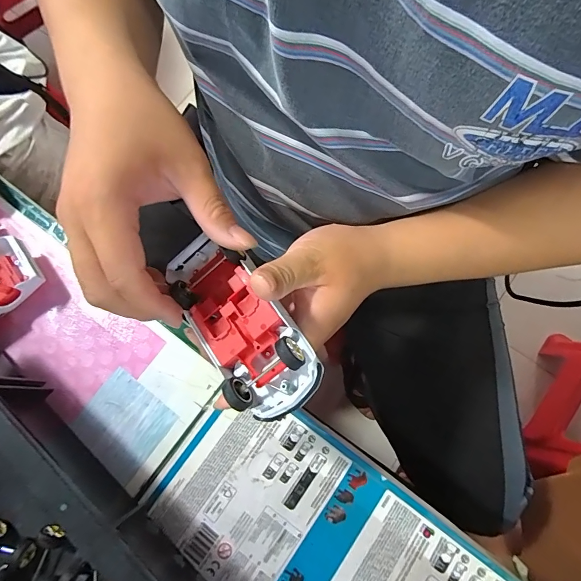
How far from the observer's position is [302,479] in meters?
0.290

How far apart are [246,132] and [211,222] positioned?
0.119 m

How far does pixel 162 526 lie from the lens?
0.283 m

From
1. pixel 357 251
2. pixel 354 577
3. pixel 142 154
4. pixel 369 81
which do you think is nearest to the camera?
pixel 142 154

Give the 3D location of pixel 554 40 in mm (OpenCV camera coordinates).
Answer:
(112, -106, 153)

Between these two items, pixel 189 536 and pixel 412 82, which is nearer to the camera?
pixel 412 82

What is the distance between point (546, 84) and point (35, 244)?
41.1 cm

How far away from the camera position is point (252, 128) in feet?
0.923

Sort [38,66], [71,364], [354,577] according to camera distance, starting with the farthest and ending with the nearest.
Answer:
1. [38,66]
2. [71,364]
3. [354,577]

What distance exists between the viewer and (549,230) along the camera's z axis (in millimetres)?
272

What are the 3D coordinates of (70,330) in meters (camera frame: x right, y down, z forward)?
(-0.195, 0.035, 0.321)

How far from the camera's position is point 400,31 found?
0.177m

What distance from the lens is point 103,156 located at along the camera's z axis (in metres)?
0.185

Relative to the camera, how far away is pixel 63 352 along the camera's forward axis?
0.317 meters

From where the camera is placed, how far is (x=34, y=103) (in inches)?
32.02

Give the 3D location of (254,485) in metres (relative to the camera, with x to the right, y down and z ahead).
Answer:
(-0.029, 0.156, 0.289)

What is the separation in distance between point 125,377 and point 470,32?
12.94 inches

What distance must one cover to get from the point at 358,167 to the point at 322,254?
2.84 inches

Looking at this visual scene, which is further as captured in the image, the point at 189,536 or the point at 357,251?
the point at 189,536

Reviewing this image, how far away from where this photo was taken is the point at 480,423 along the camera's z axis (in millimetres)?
421

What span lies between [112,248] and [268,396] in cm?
12.4

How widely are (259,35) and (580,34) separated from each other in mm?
158

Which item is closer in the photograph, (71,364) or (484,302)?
(71,364)
